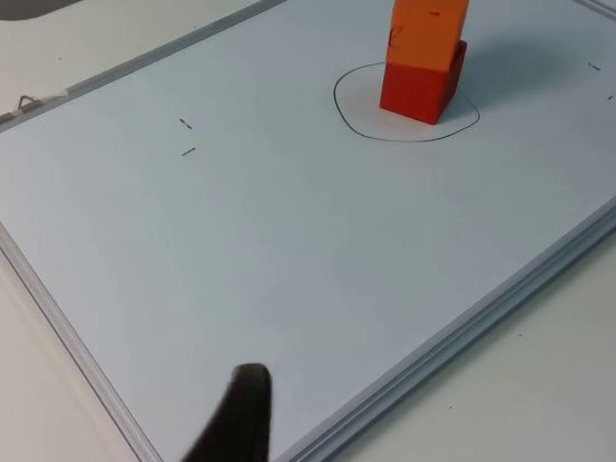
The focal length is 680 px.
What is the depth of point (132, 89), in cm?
61.8
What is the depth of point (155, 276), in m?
0.478
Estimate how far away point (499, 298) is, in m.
0.460
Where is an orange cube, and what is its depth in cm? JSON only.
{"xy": [427, 48], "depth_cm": 51.8}
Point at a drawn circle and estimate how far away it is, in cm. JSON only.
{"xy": [357, 89], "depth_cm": 60.4}
